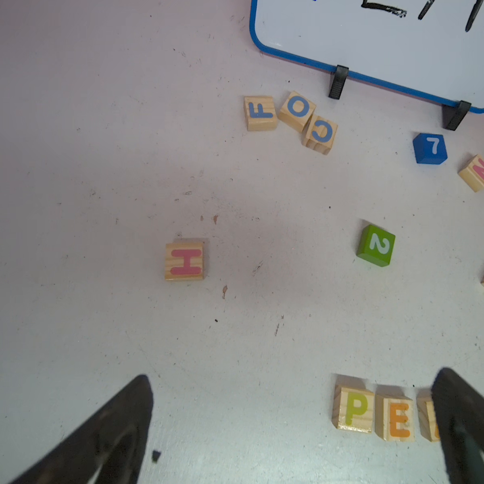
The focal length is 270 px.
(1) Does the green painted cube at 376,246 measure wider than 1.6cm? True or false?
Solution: True.
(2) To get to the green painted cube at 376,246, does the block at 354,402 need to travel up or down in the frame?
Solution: up
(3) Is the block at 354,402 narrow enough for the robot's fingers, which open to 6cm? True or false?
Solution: True.
